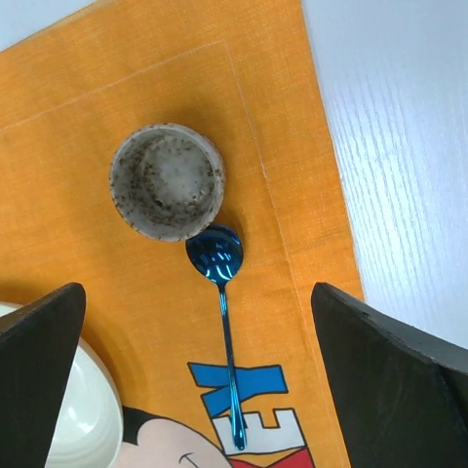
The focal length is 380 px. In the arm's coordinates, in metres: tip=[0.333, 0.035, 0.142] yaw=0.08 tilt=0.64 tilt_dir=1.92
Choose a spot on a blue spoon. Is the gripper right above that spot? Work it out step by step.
Blue spoon: at (216, 251)
Spot straight below the gripper: (234, 221)
Gap right in the picture ≈ -0.008 m
Gap up in the picture ≈ -0.016 m
Picture right, in the arm's axes = (cos(yaw), sin(yaw)) = (cos(0.08), sin(0.08)) = (0.997, 0.080)
Picture up, in the arm's axes = (-sin(yaw), cos(yaw)) = (-0.080, 0.997)
Move = gap right * picture right + gap up * picture up = -0.008 * (0.997, 0.080) + (-0.016) * (-0.080, 0.997) = (-0.007, -0.017) m
Target = tip + move = (0.333, 0.035) + (-0.007, -0.017) = (0.326, 0.018) m
Distance to move = sqrt((-0.007)^2 + (-0.017)^2) = 0.018 m
Lined up (within 0.02 m)? 0.018 < 0.02, so yes
